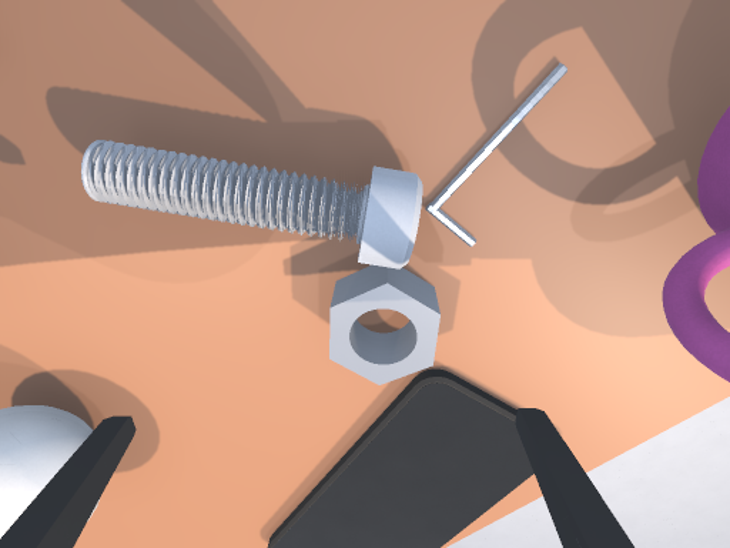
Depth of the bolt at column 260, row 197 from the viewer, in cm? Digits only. 12.7
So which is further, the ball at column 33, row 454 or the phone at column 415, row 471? phone
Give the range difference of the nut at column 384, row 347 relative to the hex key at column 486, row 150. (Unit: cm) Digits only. 2.9
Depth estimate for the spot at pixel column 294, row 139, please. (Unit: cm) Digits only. 14.1
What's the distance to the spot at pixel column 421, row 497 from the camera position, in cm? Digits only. 20.8
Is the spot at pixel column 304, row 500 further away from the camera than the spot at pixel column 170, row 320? Yes.
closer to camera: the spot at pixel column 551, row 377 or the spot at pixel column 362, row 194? spot at pixel column 362, row 194
